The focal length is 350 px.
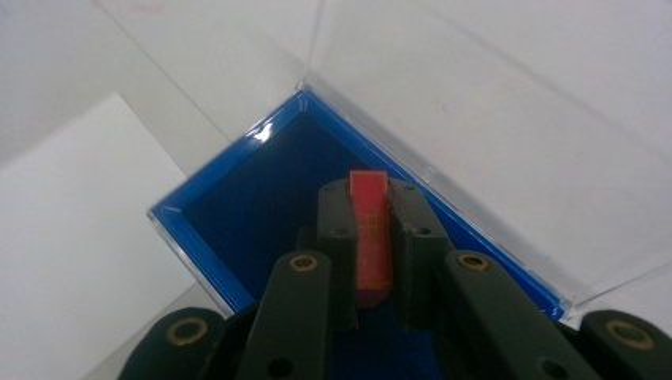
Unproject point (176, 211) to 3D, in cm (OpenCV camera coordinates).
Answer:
(-6.1, 0.9, 13.3)

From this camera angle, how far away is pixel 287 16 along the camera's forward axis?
0.636ft

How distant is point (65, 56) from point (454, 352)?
23.2cm

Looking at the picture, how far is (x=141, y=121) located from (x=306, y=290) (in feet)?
0.488

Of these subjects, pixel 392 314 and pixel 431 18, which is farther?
pixel 431 18

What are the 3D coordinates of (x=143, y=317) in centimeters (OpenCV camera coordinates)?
(-7.5, 5.0, 13.4)

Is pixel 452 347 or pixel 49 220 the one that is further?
pixel 49 220

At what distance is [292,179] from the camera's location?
0.455 feet

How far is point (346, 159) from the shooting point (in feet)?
0.466

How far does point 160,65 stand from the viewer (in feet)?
0.598

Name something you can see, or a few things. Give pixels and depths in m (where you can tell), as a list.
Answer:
- clear lid (476, 95)
- small red block (370, 235): 0.093 m
- blue floor (262, 197): 0.136 m

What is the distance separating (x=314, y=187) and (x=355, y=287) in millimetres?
64

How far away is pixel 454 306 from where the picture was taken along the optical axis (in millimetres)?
64

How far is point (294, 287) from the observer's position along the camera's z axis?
0.209ft

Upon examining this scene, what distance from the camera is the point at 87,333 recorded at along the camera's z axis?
132 mm

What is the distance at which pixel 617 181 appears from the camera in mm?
153

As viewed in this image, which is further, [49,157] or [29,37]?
[29,37]
